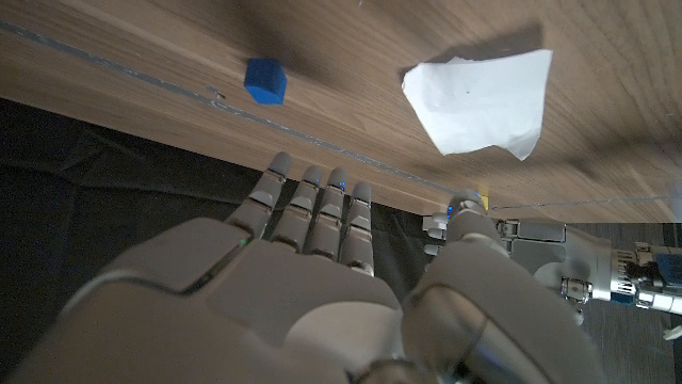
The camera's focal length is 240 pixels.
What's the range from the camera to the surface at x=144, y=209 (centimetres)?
45.9
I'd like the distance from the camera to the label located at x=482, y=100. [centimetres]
20.4
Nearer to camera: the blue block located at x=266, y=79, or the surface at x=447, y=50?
surface at x=447, y=50
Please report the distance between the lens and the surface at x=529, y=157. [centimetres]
30.5
